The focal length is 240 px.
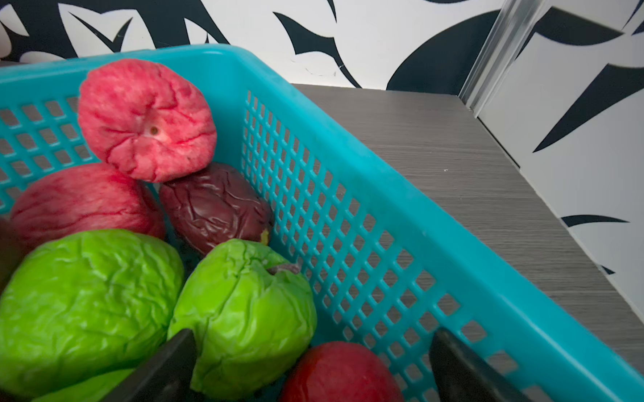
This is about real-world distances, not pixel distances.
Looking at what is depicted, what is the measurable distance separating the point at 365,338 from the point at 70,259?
143mm

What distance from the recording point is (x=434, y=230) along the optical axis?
86 millimetres

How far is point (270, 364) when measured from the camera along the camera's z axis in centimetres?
9.3

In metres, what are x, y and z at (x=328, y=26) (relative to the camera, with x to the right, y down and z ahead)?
(0.010, -0.241, 0.360)

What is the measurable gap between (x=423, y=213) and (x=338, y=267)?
0.203 feet

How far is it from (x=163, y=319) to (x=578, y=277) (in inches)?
12.11

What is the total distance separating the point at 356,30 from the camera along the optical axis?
36.5 centimetres

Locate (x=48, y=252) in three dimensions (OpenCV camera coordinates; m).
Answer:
(-0.120, 0.021, 0.106)

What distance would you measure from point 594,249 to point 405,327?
1.031 ft

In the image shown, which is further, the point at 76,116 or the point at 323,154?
the point at 76,116

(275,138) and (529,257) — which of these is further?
(529,257)

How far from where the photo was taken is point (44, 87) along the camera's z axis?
14.1 cm

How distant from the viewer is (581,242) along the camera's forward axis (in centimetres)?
28.5

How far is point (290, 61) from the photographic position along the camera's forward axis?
388mm

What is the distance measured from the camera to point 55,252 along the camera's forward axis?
10.6 cm

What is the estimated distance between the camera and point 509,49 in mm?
368

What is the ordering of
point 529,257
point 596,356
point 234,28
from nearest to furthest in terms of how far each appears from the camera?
point 596,356 < point 529,257 < point 234,28

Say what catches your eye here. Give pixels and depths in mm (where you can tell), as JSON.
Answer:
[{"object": "green apple", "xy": [246, 312], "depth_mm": 89}, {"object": "red apple", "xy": [340, 380]}]
